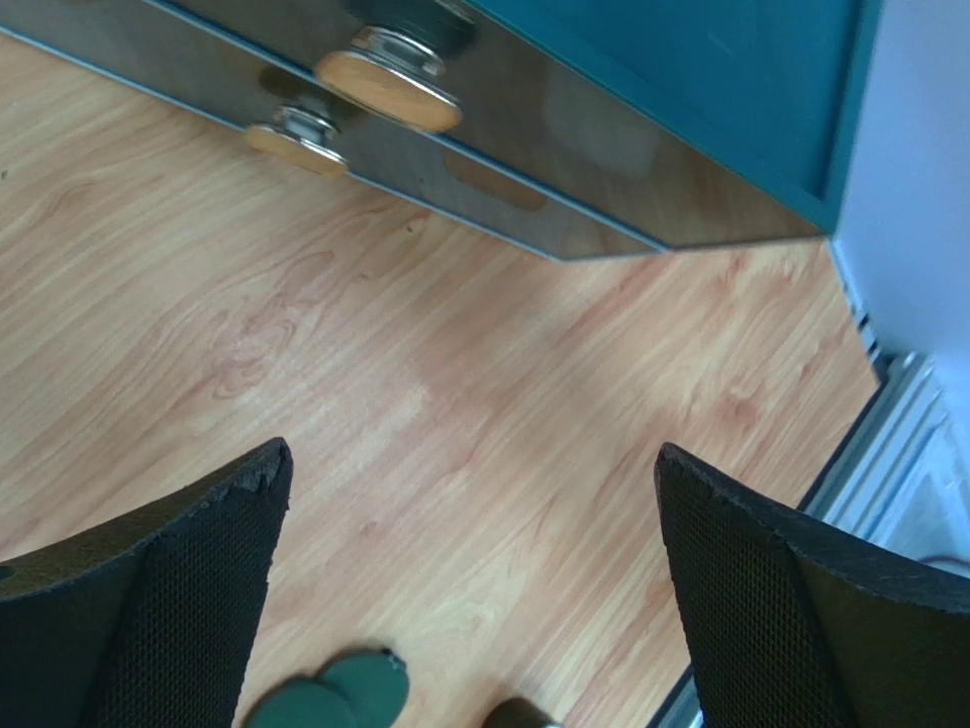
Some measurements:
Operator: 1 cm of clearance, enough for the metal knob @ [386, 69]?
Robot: Nope
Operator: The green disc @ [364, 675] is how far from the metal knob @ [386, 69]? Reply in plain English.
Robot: My estimate is 27.3 cm.
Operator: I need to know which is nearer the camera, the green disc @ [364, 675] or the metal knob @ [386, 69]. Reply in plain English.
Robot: It's the metal knob.
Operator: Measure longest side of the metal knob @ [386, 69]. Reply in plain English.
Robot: I'd say 3.3 cm.
